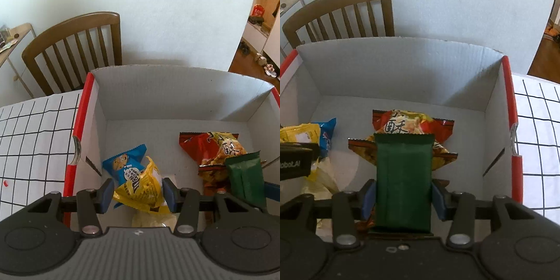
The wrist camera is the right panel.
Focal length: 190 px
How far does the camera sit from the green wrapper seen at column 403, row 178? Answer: approximately 14 cm
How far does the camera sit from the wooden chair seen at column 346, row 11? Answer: approximately 64 cm
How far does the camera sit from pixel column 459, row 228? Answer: approximately 6 cm
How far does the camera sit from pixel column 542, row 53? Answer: approximately 160 cm
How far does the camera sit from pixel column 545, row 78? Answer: approximately 142 cm
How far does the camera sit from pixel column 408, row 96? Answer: approximately 28 cm
